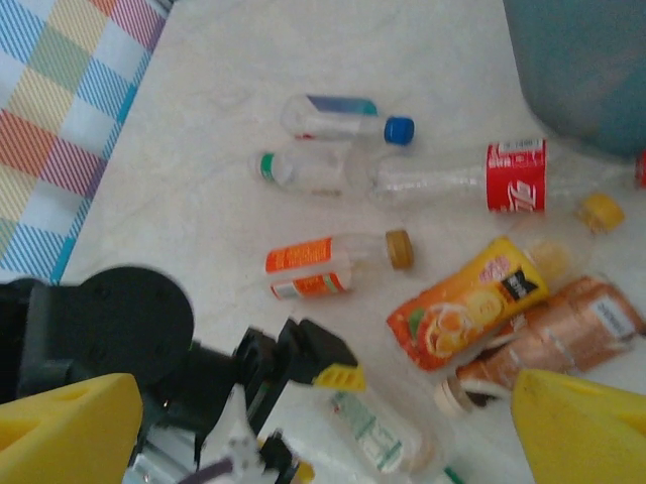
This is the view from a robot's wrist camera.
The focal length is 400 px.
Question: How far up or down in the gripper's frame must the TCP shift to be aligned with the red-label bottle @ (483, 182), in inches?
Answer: down by 1.3 in

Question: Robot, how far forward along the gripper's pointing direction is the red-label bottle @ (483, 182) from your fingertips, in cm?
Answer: 27.2 cm

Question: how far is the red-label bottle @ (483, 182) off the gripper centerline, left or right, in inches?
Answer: right by 5.7 in

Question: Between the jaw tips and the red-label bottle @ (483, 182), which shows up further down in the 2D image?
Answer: the jaw tips

